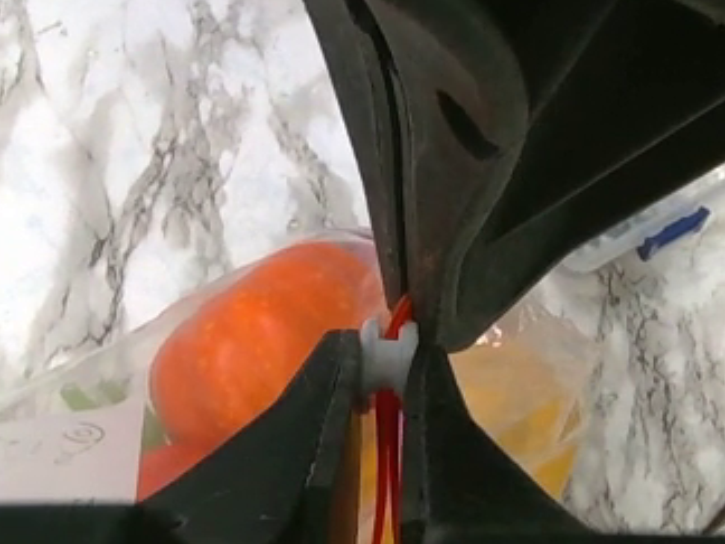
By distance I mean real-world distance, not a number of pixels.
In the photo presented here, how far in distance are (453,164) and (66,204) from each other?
36.0 centimetres

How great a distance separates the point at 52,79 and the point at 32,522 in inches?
17.52

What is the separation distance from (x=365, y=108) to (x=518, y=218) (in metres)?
0.028

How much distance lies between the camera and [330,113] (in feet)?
1.348

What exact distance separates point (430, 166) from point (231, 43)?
34.9 cm

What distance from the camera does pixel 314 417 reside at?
106 millimetres

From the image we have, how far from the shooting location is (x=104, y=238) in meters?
0.415

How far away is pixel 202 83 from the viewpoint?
1.403 ft

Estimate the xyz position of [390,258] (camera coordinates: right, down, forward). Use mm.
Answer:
(5, -2, 137)

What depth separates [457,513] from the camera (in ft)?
0.256

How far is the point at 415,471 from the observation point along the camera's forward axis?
0.294 ft

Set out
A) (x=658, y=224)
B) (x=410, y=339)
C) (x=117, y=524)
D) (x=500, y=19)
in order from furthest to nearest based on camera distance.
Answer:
(x=658, y=224), (x=410, y=339), (x=500, y=19), (x=117, y=524)

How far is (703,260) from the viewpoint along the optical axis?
0.362 m

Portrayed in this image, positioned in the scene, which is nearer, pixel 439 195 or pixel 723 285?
pixel 439 195

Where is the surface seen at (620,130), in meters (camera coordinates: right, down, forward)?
(0.034, -0.019, 0.114)

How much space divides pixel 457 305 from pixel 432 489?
5.6 centimetres

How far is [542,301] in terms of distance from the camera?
1.210ft

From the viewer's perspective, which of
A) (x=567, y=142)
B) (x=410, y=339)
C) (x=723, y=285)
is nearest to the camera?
(x=567, y=142)

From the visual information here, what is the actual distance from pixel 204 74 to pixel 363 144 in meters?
0.327

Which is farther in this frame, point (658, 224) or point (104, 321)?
point (104, 321)

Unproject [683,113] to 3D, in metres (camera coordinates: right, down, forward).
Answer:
(0.041, -0.020, 0.108)

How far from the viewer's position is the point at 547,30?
0.075m

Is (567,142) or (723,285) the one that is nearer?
(567,142)
